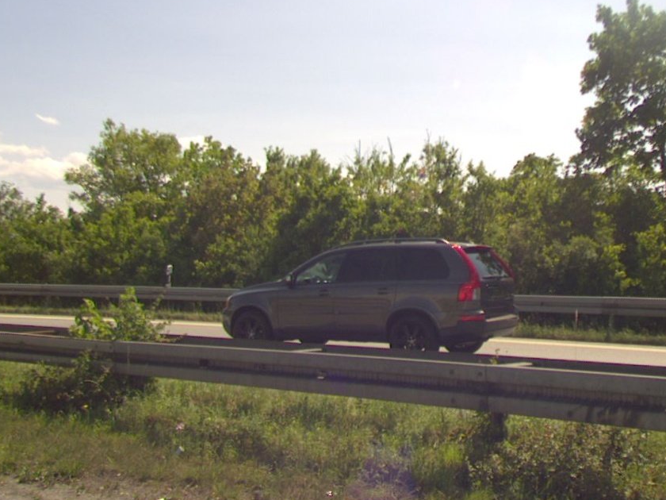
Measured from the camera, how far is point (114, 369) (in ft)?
24.7

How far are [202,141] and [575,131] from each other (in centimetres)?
1695

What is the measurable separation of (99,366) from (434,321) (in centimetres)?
465

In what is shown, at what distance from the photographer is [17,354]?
8.59 m

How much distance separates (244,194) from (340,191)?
477 cm

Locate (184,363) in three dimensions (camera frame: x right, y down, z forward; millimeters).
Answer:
(-1307, 977, 7097)

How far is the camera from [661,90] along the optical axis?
834 inches

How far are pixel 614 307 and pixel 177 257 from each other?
14224mm

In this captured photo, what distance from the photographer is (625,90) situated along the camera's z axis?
73.2 ft

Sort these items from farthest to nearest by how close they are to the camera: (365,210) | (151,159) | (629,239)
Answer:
(151,159), (365,210), (629,239)

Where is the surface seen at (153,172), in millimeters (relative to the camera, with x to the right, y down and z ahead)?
(-7582, -3196, 34233)

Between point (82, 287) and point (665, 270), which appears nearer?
point (665, 270)

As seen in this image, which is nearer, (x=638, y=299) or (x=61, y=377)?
(x=61, y=377)

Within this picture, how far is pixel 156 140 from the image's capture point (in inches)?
1279

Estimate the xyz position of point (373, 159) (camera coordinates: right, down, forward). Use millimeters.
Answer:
(1383, -2883, 25963)

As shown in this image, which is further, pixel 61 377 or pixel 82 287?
pixel 82 287

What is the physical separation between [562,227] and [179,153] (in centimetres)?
2125

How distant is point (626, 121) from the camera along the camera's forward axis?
22510mm

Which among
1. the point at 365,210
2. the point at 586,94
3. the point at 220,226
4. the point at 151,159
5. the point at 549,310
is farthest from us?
the point at 151,159

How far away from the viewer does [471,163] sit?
1851 cm

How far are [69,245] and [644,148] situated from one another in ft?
63.7

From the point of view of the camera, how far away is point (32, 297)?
23.1 m

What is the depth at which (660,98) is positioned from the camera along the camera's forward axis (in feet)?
69.1
